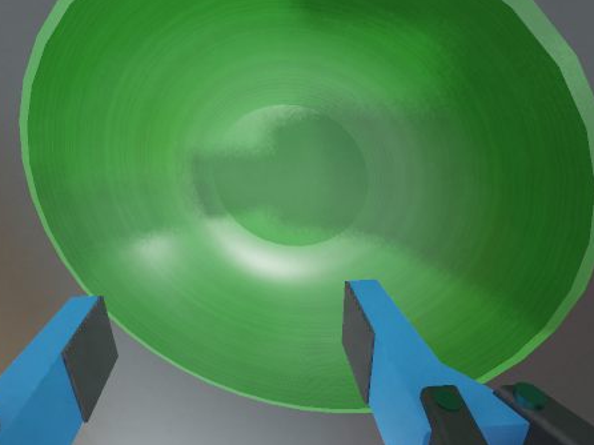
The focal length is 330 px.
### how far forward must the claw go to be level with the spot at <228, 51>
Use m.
0.054 m.

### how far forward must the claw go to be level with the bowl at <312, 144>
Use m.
0.061 m.

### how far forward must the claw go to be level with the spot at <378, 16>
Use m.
0.023 m.

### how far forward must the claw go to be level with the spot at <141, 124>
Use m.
0.066 m.

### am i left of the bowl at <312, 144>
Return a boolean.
True

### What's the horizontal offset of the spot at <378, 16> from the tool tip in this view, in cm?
4.5 cm right.

